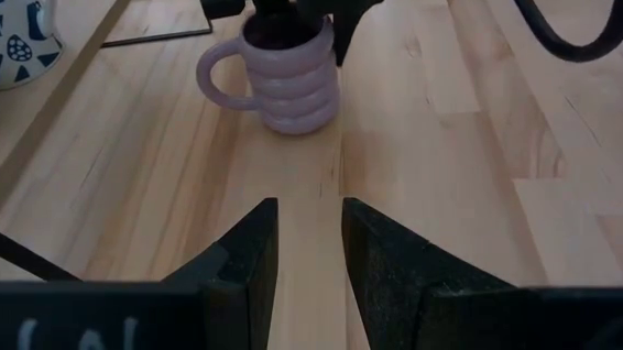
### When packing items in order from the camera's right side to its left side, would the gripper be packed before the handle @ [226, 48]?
yes

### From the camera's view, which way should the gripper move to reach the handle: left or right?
left

